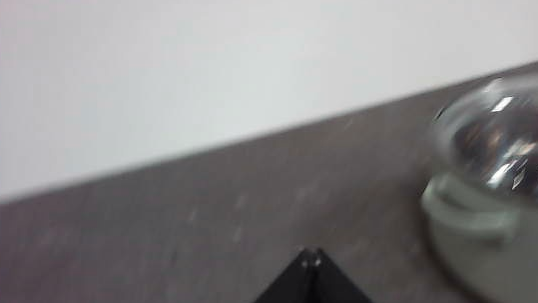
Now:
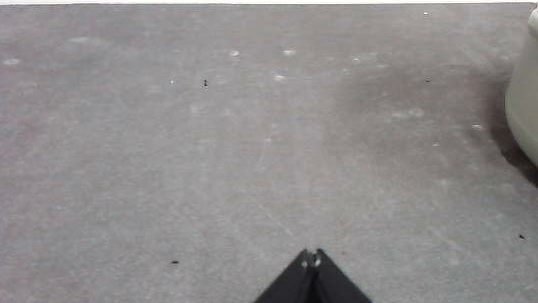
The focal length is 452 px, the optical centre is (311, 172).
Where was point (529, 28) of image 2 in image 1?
[424, 202]
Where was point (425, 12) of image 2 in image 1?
[349, 122]
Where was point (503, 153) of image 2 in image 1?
[438, 277]
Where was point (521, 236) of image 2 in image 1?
out of view
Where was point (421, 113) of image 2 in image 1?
[365, 248]
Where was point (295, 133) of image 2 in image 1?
hidden
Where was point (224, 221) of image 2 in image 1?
out of view
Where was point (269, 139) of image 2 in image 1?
out of view
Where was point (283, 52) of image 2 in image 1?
[235, 205]
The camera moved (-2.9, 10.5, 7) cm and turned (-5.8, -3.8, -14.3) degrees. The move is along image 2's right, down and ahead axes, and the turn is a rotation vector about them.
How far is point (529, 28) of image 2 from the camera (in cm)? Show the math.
Same point in image 1: (424, 202)
Lens distortion: small
Without the rotation = (424, 202) rotated by (5.8, 3.8, 14.3) degrees = (450, 188)
Shift in y = 188 - 28 = 160 px
Pixels from centre = 188 - 172 = 16 px
Depth = (focal length · move down - pixels from centre · move ahead) / shift = (452 · 10.5 - 16 · 7) / 160 = (4746 - 112) / 160 = 4634 / 160 = 29.0 cm
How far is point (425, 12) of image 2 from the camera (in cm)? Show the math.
Same point in image 1: (349, 122)
Lens distortion: small
Without the rotation = (349, 122) rotated by (5.8, 3.8, 14.3) degrees = (397, 90)
Shift in y = 90 - 12 = 78 px
Pixels from centre = 90 - 172 = -82 px
Depth = (focal length · move down - pixels from centre · move ahead) / shift = (452 · 10.5 - (-82) · 7) / 78 = (4746 - (-574)) / 78 = 5320 / 78 = 68.2 cm
